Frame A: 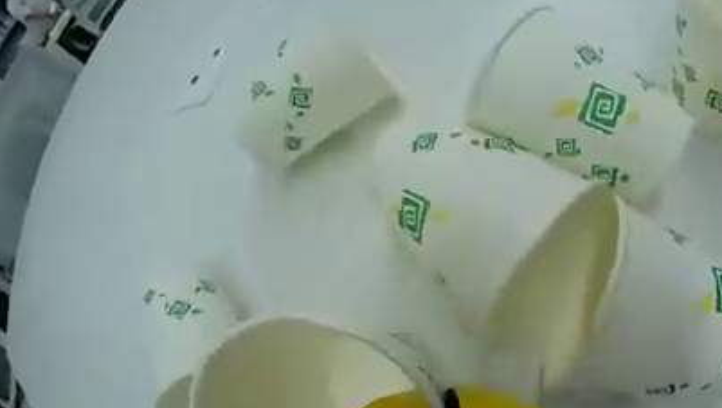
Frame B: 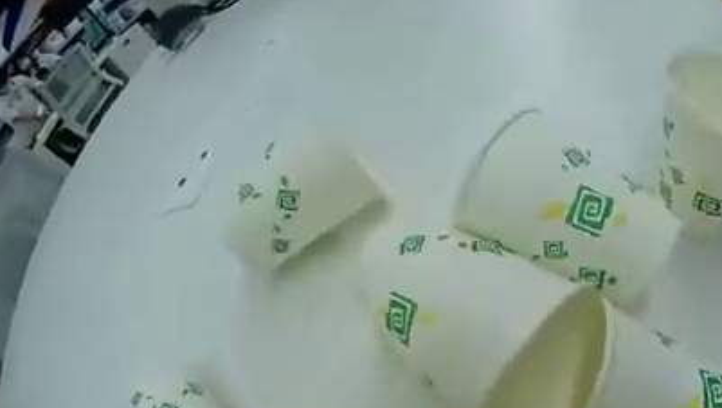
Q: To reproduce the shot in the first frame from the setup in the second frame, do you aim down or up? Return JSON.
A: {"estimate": "down"}
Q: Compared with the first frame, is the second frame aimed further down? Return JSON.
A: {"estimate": "no"}
